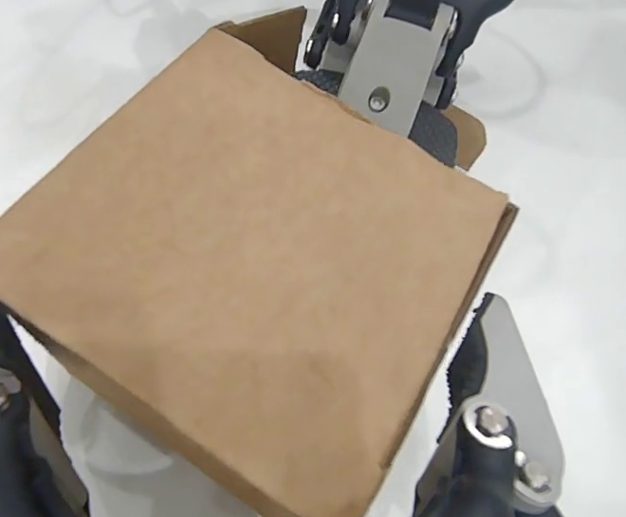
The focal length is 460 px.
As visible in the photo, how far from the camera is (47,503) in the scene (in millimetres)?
65

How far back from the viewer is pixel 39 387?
3.31 inches

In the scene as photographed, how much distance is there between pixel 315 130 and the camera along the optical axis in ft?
0.367

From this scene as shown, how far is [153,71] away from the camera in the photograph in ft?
0.671

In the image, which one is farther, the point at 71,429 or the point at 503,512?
the point at 71,429

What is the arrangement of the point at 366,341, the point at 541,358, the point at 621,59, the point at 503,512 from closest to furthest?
the point at 503,512 < the point at 366,341 < the point at 541,358 < the point at 621,59

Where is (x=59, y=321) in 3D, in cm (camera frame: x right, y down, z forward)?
(-4.9, 1.2, 8.2)

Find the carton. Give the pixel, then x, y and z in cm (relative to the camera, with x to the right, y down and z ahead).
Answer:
(239, 301), at (-1.5, 0.9, 9.3)

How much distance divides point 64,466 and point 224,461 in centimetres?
3.0

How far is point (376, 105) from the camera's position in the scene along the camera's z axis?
0.119 metres

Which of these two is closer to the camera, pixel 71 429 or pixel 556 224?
pixel 71 429

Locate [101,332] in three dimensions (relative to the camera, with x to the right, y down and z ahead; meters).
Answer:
(-0.041, 0.014, 0.083)

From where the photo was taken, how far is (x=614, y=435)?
17.0 cm

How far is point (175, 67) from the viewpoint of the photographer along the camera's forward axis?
0.361 ft

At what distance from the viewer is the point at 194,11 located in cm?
22.9

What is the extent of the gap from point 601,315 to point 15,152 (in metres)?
0.246

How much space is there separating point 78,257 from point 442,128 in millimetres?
108

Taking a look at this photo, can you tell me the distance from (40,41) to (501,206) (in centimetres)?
21.4
